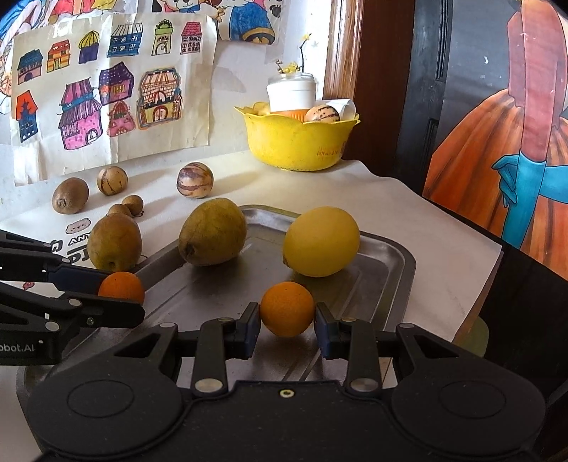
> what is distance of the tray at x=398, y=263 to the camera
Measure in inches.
8.5 in
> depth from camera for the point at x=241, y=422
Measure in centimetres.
4.3 cm
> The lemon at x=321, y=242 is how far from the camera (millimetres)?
187 mm
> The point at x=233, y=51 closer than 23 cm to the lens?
nope
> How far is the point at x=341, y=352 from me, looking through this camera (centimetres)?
9.8 cm
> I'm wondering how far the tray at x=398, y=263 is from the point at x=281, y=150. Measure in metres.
0.258 m
